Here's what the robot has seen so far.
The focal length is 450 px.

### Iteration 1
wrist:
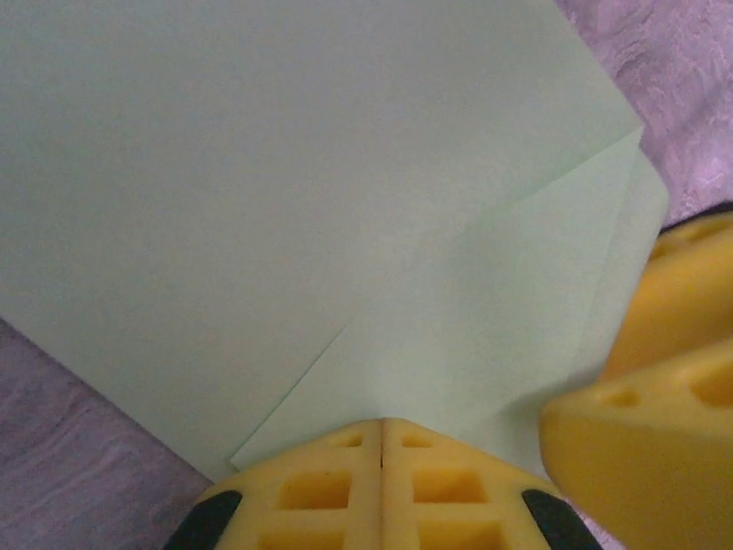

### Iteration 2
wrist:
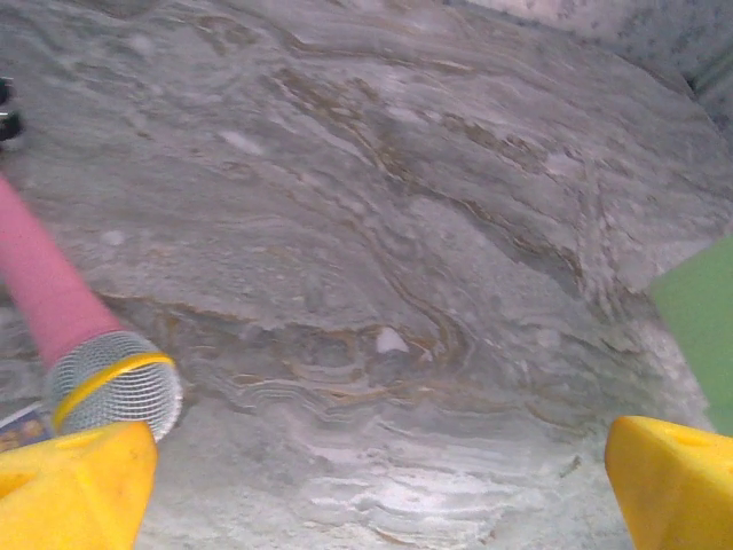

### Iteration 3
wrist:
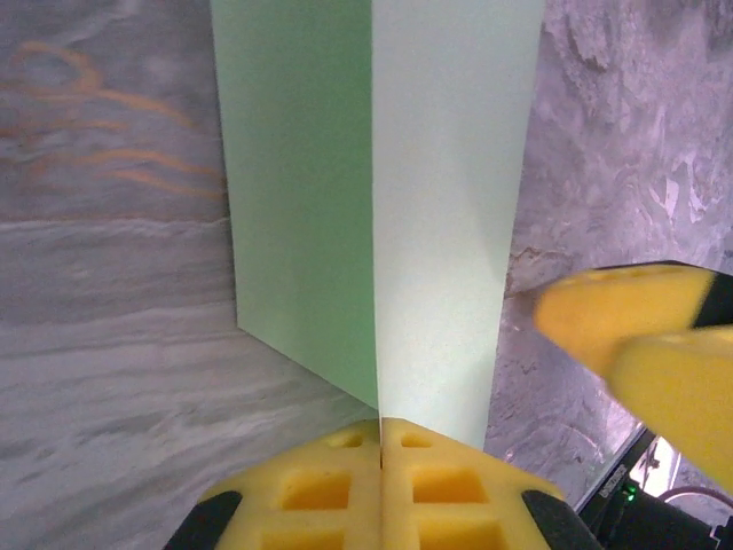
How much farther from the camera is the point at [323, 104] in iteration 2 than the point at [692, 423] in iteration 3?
27.6cm
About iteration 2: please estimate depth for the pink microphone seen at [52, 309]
approximately 20.5cm
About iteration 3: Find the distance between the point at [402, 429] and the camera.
approximately 8.4cm
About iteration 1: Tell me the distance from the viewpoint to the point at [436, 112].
approximately 8.9cm
